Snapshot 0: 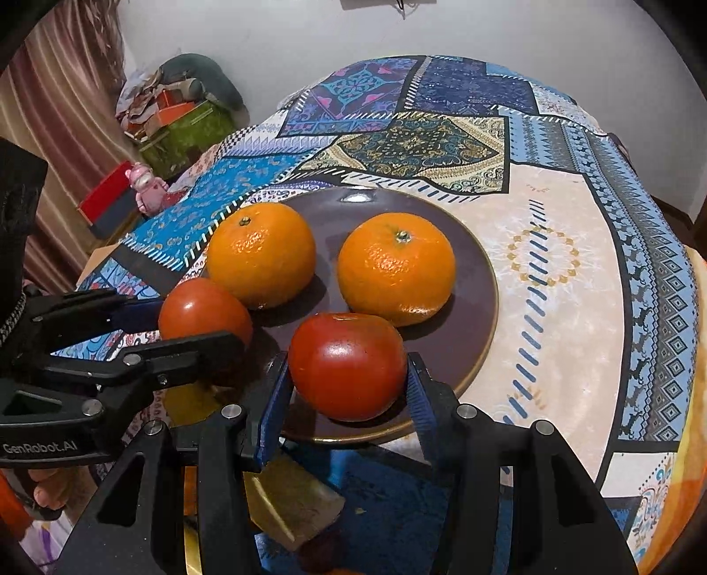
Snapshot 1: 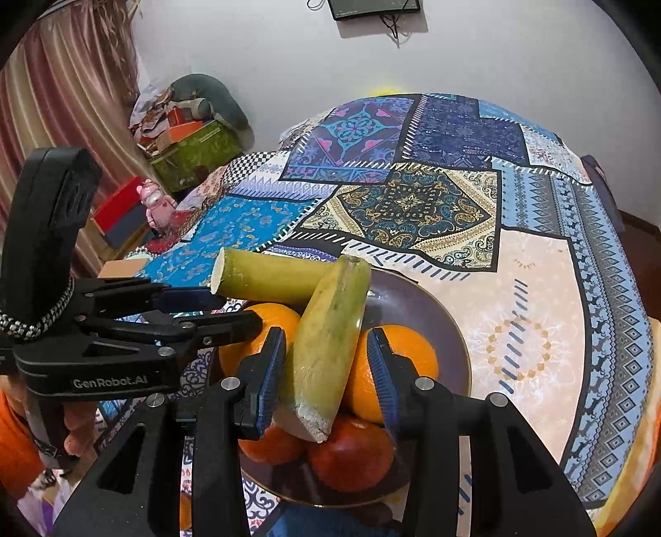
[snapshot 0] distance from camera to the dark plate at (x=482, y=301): 14.0 cm.
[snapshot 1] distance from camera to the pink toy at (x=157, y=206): 79.5 cm.
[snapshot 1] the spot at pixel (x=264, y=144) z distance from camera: 148.4 cm.
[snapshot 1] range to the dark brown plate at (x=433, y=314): 18.3 cm.
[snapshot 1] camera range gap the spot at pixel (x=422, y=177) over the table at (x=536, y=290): 15.8 cm.
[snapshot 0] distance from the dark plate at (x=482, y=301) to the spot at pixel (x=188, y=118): 158.8 cm.
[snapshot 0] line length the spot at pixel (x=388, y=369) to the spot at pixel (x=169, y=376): 8.0 cm.
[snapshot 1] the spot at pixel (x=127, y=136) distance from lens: 111.4 cm.
